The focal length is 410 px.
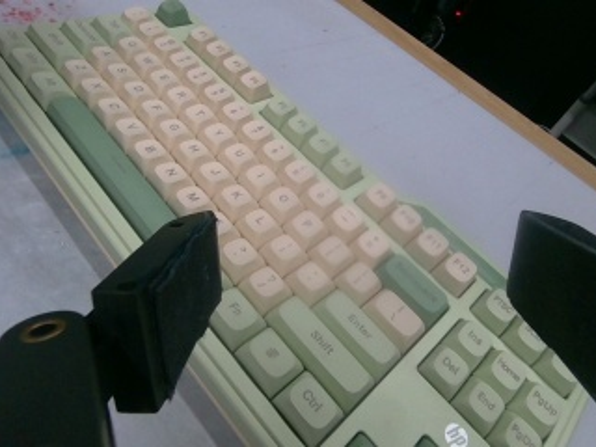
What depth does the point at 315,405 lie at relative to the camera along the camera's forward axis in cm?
15.0

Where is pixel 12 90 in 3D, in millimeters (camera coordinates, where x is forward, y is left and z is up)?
(228, 152, 71)

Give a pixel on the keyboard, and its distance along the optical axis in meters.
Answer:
(246, 196), 0.207 meters

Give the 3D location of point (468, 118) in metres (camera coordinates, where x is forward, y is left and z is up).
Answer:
(0.388, -0.169, 0.104)

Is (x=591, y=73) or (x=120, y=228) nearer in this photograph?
(x=120, y=228)

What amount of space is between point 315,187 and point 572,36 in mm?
1601

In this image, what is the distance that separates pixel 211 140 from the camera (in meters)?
0.228

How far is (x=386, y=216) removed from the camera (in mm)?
217

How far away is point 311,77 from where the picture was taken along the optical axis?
14.20 inches

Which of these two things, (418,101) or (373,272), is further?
(418,101)

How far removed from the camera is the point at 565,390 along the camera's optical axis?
175 mm

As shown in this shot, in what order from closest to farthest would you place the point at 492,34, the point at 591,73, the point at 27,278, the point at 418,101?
1. the point at 27,278
2. the point at 418,101
3. the point at 591,73
4. the point at 492,34

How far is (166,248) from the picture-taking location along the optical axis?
8.1 centimetres

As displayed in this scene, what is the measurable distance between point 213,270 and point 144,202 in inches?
4.43

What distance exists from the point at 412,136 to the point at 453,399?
0.751 ft

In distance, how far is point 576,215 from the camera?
0.327 meters

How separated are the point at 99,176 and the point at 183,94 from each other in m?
0.075

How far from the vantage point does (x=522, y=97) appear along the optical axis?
1526 mm
